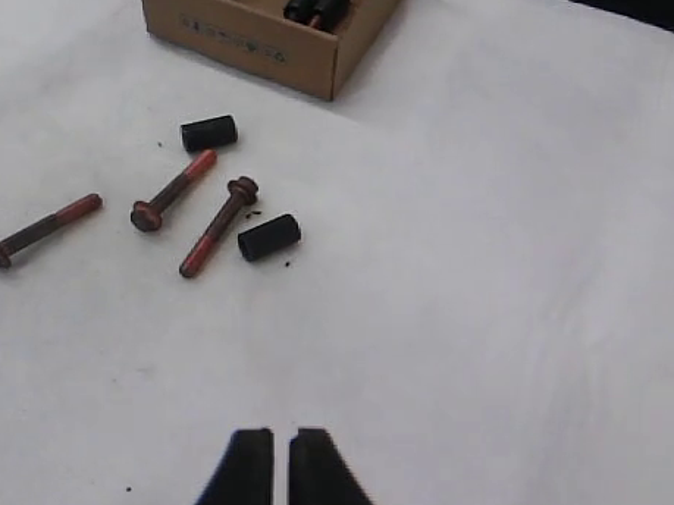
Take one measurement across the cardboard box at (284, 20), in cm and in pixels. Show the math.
Actual span ≈ 18.3 cm
Endpoints: (144, 20), (389, 20)
Span in pixels = 389 - 144 = 245 px
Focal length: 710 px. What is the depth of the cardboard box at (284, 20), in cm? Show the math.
Distance = focal length * actual span / span in pixels = 710 * 18.3 / 245 = 53.0 cm
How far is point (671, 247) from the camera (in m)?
0.43
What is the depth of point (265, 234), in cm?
41.9
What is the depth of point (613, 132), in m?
0.49
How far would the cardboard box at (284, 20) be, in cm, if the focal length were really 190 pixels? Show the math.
Distance = focal length * actual span / span in pixels = 190 * 18.3 / 245 = 14.2 cm
